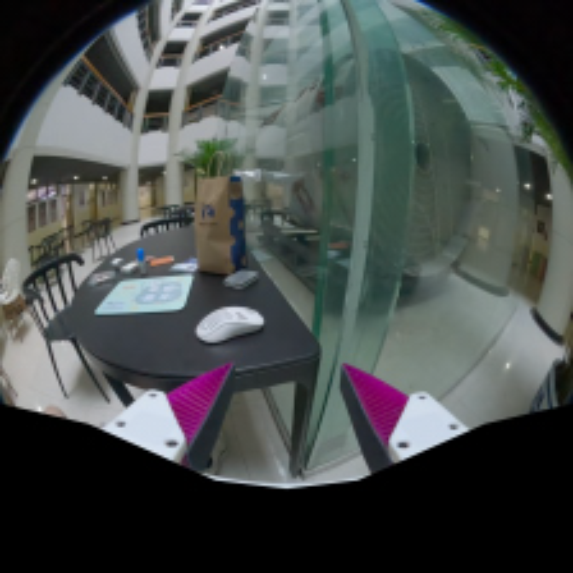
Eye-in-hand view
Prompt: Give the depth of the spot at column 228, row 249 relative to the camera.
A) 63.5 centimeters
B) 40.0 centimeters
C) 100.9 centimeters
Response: A)

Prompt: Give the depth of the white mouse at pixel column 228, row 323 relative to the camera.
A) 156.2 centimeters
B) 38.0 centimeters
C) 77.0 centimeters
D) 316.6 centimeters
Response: B)

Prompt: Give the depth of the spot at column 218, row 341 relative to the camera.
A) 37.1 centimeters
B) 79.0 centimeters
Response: A)

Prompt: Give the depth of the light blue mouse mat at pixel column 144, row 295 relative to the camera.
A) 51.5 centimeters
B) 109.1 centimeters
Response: A)

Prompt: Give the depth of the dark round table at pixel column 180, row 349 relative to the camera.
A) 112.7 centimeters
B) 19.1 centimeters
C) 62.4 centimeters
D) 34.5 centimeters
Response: D)

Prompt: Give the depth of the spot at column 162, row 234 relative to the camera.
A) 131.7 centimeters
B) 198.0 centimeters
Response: A)

